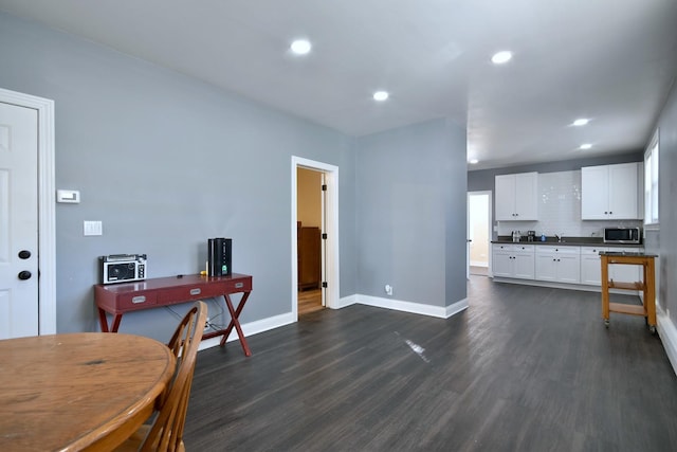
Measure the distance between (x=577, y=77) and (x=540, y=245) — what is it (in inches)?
167

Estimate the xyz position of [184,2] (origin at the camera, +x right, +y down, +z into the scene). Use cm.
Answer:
(-100, -145, 219)

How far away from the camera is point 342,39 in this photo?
2600mm

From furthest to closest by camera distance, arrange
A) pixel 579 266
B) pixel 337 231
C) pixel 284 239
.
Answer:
pixel 579 266 → pixel 337 231 → pixel 284 239

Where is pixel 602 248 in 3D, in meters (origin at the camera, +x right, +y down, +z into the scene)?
(4.71, 0.40, 6.04)

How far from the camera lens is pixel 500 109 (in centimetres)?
409

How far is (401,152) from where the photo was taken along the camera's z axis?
4836mm

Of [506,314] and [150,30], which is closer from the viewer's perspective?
[150,30]

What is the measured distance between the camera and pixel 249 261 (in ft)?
12.3

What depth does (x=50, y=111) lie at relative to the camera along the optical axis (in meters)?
2.44

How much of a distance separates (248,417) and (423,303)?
302 cm

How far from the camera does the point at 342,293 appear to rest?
503cm

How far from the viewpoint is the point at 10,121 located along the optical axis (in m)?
2.30

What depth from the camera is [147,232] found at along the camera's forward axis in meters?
2.96

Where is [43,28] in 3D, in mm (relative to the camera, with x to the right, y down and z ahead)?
(-2123, -1426, 2439)

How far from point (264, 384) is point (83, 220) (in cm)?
188

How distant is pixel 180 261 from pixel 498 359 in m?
3.05

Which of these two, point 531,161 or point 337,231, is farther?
point 531,161

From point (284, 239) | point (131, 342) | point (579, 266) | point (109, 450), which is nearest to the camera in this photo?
point (109, 450)

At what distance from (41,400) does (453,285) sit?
4.42 meters

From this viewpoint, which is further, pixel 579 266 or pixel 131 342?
pixel 579 266

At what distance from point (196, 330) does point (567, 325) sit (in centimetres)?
448

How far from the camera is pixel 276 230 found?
13.4 ft
